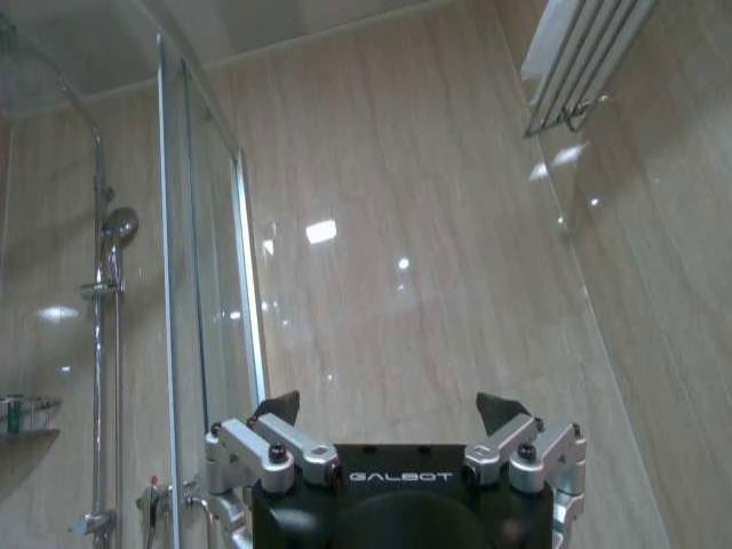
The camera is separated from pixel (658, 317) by 844 mm.
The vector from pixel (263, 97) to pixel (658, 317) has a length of 1262 mm.
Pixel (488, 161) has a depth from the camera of 1218 mm.
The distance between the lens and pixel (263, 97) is 1313 mm.
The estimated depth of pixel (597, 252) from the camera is 1023 mm.
